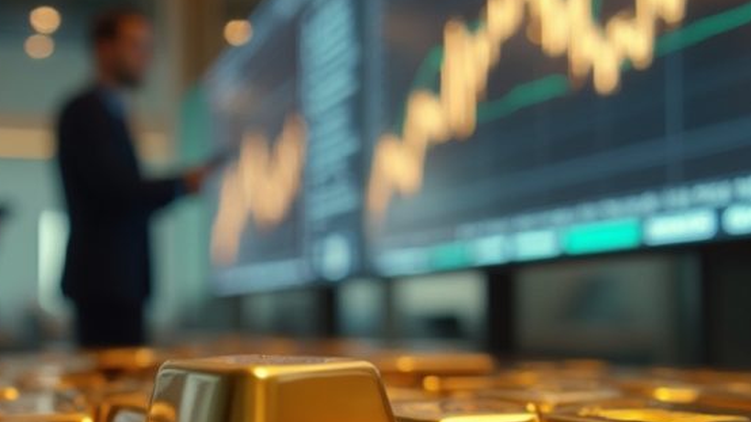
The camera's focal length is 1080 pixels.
Looking through the camera, the man in suit at (111, 190) is about 3.84 meters away.
The man in suit at (111, 190) is roughly 0.50 meters across.
